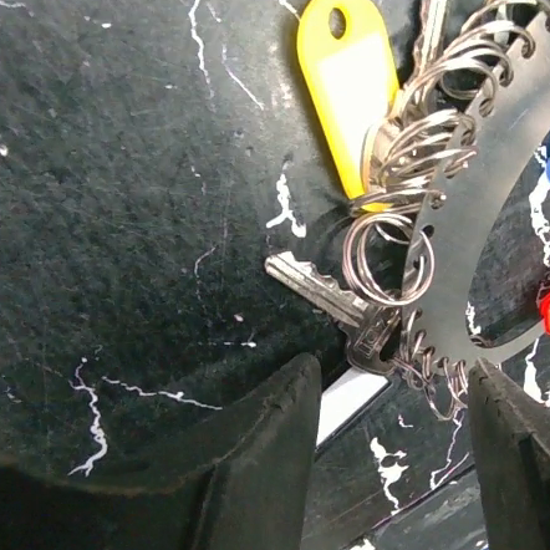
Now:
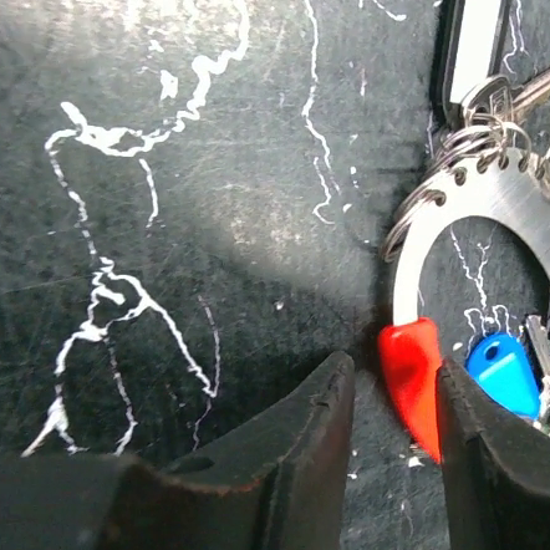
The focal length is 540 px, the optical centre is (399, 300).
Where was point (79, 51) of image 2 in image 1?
out of view
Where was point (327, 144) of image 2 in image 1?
out of view
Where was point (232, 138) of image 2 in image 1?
out of view
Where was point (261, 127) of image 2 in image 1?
out of view
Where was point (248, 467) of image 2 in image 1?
on the gripper
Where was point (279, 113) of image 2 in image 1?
out of view
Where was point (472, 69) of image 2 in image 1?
out of view
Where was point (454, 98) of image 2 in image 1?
out of view
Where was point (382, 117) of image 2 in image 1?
out of view
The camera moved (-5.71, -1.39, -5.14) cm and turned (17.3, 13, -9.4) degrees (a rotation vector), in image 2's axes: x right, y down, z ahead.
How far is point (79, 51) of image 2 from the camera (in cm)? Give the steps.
Match in image 1: out of view, so can't triangulate
Estimated depth ≈ 9.2 cm
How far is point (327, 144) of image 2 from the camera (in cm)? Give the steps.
Match in image 1: out of view, so can't triangulate
Estimated depth ≈ 12.7 cm
